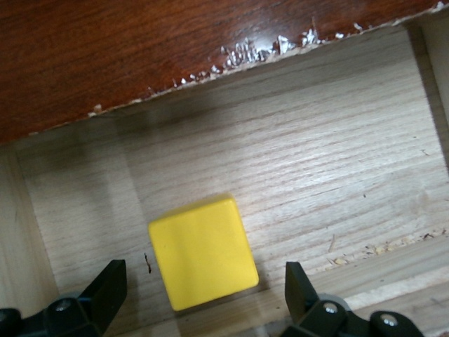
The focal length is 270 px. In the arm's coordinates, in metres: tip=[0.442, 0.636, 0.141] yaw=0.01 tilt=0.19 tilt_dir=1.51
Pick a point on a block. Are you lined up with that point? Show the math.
Block: pixel (203, 253)
Where the gripper would land: (208, 268)
Offset right in the image ~ -0.001 m
Offset up in the image ~ 0.013 m
Image right, in the arm's axes = (cos(yaw), sin(yaw)) = (cos(0.01), sin(0.01)) = (1.000, 0.010)
Image up, in the arm's axes = (-sin(yaw), cos(yaw)) = (-0.010, 1.000)
Move = offset right * image right + offset up * image up = -0.001 * (1.000, 0.010) + 0.013 * (-0.010, 1.000) = (-0.001, 0.013) m
Target = tip + move = (0.442, 0.636) + (-0.001, 0.013) = (0.441, 0.649) m
Length of the move = sqrt((-0.001)**2 + 0.013**2) = 0.013 m
Lined up (within 0.02 m)? 0.013 < 0.02, so yes
